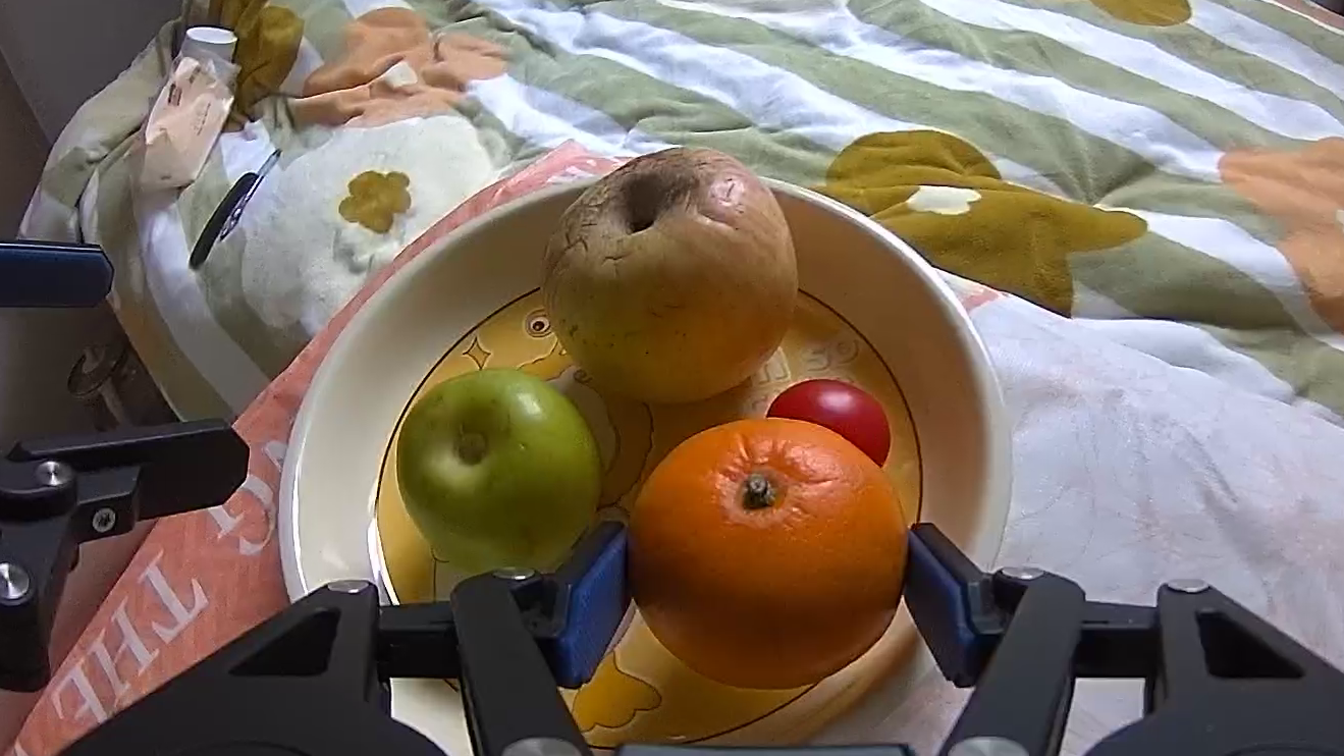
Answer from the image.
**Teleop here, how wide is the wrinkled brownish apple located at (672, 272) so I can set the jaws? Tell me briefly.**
It's about 2.7 inches across.

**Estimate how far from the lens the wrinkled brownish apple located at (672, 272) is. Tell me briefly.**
Estimated at 7.3 inches.

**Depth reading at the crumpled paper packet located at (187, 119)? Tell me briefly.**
About 25.2 inches.

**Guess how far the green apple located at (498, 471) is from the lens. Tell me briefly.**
Approximately 6.5 inches.

